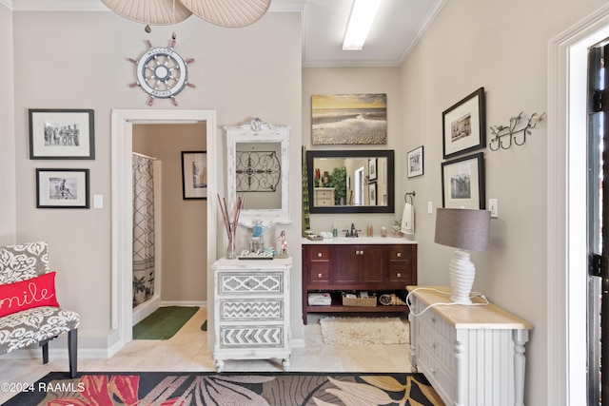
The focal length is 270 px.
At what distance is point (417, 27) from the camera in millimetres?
2760

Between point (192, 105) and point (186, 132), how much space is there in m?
1.15

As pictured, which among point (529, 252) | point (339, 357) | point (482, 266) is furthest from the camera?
point (339, 357)

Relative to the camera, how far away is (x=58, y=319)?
2.03m

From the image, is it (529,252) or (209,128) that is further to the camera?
(209,128)

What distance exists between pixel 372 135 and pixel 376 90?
1.88 ft

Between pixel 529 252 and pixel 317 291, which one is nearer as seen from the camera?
pixel 529 252

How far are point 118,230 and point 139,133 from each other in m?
1.57

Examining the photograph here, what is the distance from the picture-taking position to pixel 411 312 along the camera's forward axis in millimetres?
2062

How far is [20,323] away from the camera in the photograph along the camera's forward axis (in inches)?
74.6

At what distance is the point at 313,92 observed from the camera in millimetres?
3449

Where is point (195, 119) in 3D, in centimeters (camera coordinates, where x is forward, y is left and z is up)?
(253, 101, 78)

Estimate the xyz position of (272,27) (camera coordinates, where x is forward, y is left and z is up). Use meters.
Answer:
(2.53, 0.30, 1.64)

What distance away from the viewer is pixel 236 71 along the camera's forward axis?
2535 millimetres

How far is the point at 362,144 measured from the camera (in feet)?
11.3

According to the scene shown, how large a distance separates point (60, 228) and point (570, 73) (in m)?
3.80

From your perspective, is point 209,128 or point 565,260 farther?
point 209,128

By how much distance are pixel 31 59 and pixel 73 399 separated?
2884 millimetres

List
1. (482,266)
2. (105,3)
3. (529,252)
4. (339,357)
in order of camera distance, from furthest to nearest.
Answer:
(339,357) > (482,266) > (529,252) > (105,3)

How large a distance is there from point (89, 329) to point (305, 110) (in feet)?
10.5

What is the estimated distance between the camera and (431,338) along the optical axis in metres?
1.83

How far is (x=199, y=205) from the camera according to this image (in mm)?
3580

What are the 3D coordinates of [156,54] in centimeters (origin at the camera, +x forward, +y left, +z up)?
(250, 136, 136)
